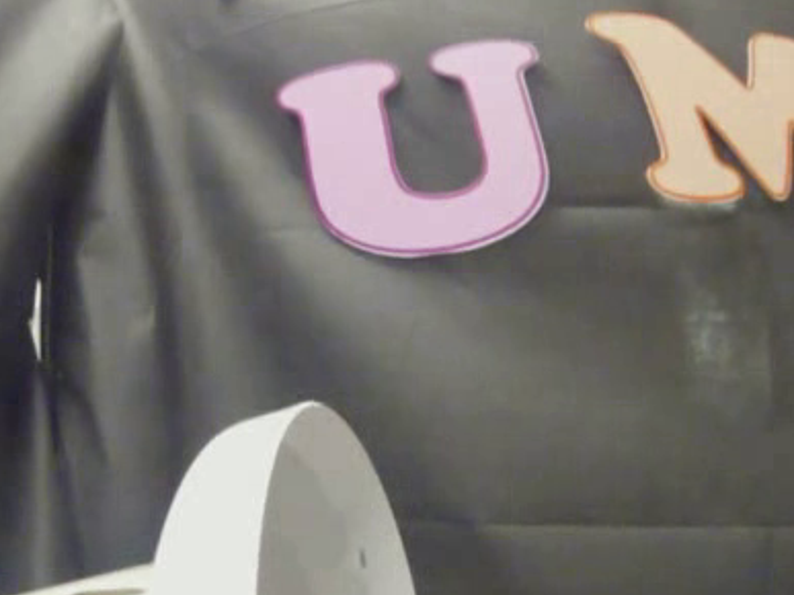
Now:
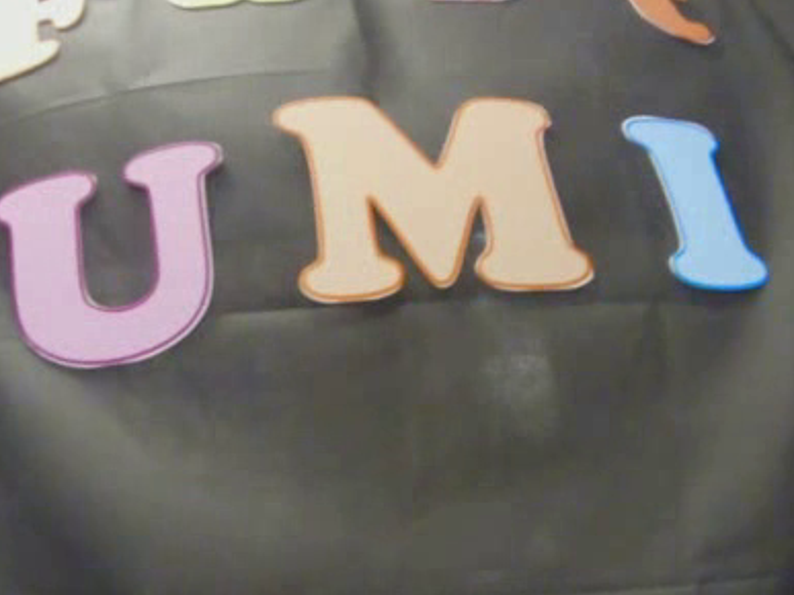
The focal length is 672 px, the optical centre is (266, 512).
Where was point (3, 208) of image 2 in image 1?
[289, 96]
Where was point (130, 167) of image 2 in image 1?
[437, 59]
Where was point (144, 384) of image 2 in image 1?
[473, 277]
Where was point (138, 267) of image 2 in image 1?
[459, 156]
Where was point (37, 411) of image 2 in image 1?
[342, 303]
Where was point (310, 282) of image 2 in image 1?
[659, 179]
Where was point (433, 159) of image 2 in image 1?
[742, 79]
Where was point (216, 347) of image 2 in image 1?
[552, 242]
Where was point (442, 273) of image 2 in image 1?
[775, 186]
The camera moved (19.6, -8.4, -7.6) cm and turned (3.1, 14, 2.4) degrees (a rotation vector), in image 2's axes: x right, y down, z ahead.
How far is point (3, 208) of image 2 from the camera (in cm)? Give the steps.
Same point in image 1: (289, 96)
Lens distortion: too large to triangulate
Estimated depth ≈ 80.5 cm
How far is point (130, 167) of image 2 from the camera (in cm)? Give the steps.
Same point in image 1: (437, 59)
Lens distortion: too large to triangulate
Estimated depth ≈ 75.5 cm
